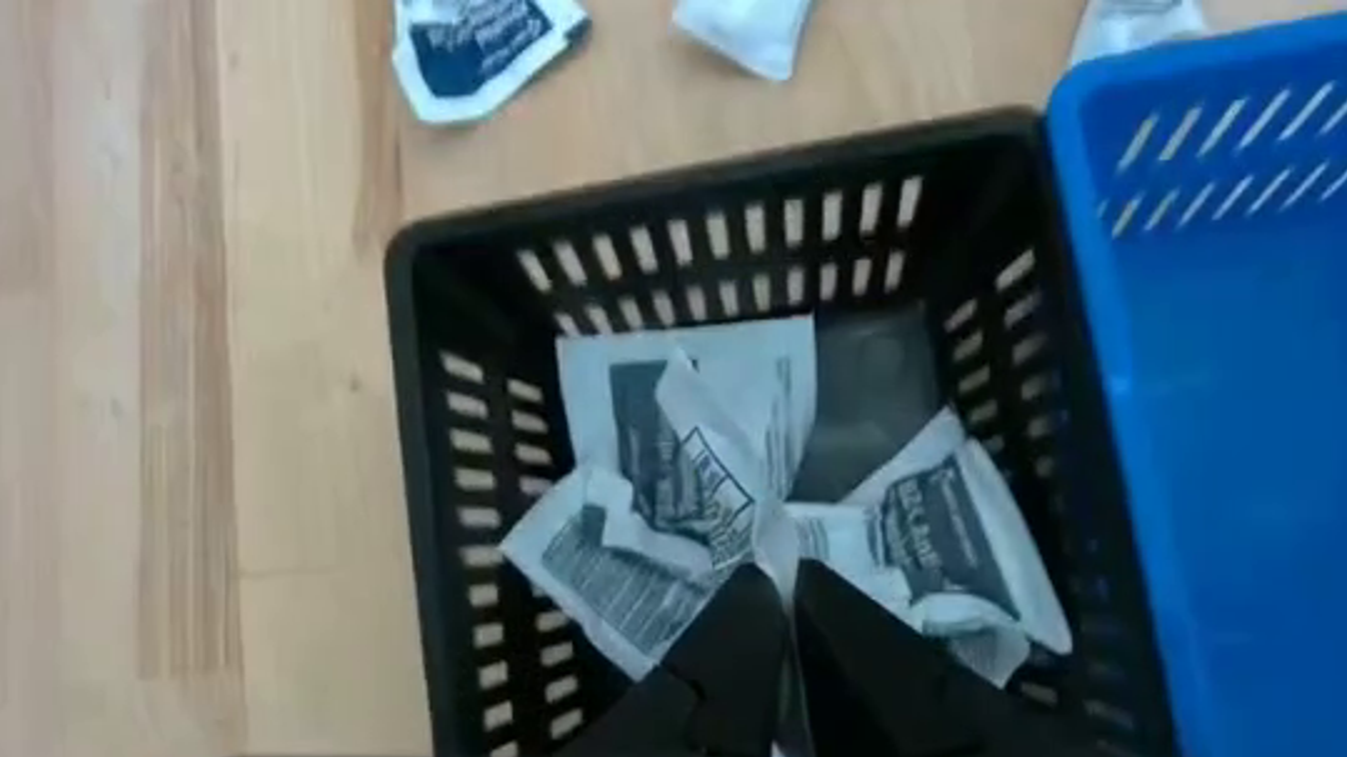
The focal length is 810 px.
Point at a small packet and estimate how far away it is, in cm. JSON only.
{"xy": [473, 46], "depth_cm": 19.7}
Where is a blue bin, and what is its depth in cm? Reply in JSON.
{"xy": [1273, 153], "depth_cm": 14.6}
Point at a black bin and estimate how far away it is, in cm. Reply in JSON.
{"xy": [900, 221], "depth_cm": 15.1}
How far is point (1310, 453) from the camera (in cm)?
16.3
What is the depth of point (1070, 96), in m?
0.12
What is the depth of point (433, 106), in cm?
19.3
